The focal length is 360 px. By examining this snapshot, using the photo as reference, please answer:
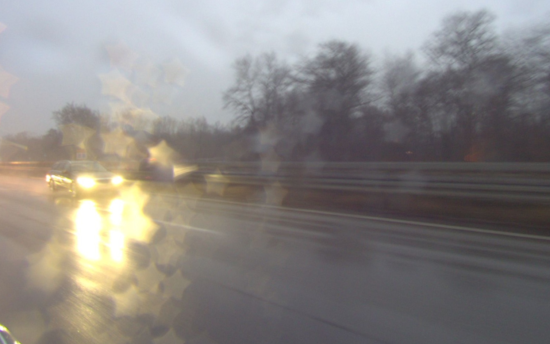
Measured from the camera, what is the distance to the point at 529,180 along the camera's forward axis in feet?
26.4

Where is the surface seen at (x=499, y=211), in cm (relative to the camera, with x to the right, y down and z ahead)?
(497, 85, 793)

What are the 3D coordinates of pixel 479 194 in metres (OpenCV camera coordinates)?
(4.82, 0.51, 8.45)

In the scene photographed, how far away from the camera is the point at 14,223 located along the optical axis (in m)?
9.35

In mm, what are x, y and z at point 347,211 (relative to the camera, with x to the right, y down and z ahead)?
(2052, 1084, 10215)

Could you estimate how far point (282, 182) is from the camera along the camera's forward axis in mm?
12812

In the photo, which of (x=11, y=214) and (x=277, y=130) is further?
(x=277, y=130)

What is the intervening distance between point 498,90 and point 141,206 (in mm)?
34123

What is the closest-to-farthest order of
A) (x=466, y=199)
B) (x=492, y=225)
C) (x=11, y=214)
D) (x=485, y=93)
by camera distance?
(x=492, y=225) < (x=466, y=199) < (x=11, y=214) < (x=485, y=93)

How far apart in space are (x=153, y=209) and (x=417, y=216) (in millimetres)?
7669

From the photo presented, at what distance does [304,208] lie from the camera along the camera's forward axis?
11.3 meters

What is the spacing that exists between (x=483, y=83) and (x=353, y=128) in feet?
46.2

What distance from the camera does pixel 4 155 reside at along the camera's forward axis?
11.2ft

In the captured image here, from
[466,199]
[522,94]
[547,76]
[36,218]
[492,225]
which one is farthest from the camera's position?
[522,94]

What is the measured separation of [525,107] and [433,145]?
27.4 meters

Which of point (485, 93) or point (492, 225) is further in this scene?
point (485, 93)

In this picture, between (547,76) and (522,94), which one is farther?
(522,94)

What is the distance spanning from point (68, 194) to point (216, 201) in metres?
7.54

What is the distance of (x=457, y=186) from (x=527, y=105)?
27.9 m

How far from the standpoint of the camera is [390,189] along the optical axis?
393 inches

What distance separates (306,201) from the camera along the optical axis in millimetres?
11207

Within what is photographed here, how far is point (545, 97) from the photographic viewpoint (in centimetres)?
2740

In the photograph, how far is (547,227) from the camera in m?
7.05
